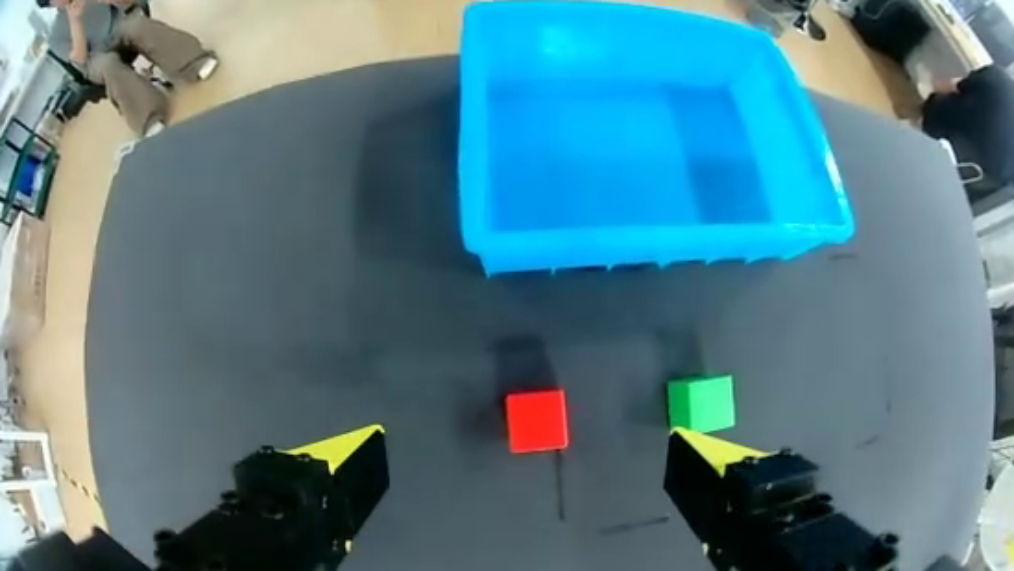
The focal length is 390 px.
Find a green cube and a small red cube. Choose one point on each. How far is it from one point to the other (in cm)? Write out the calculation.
Green cube: pixel (699, 401), depth ≈ 19.0 cm
Small red cube: pixel (534, 413), depth ≈ 18.7 cm
Gap across the image ≈ 8.9 cm
Depth gap = 19.0 - 18.7 = 0.3 cm
Total distance = √(gap across the image² + depth gap²) = √(8.9² + 0.3²) = 8.9 cm
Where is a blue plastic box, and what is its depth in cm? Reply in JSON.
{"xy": [632, 133], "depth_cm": 25.1}
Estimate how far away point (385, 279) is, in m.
0.226
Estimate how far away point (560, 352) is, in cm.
22.2
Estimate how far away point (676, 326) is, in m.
0.227
